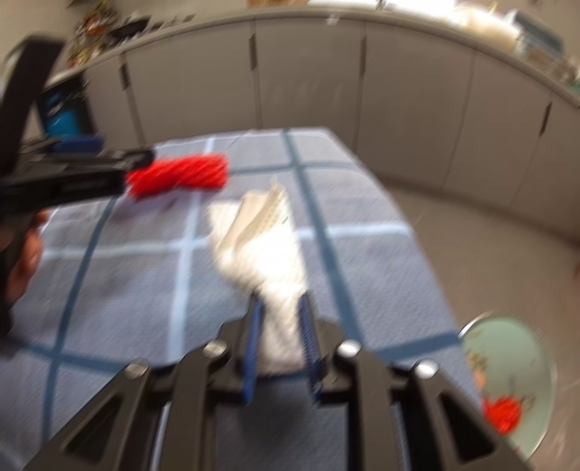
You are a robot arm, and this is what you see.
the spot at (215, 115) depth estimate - 1092mm
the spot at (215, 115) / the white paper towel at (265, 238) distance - 1175mm
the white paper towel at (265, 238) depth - 126mm
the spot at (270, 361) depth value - 107mm
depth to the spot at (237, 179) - 258mm
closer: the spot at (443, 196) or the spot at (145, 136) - the spot at (443, 196)
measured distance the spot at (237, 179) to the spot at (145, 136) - 1415mm
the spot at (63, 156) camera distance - 112mm
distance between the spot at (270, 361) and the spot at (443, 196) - 1178mm
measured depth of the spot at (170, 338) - 136mm
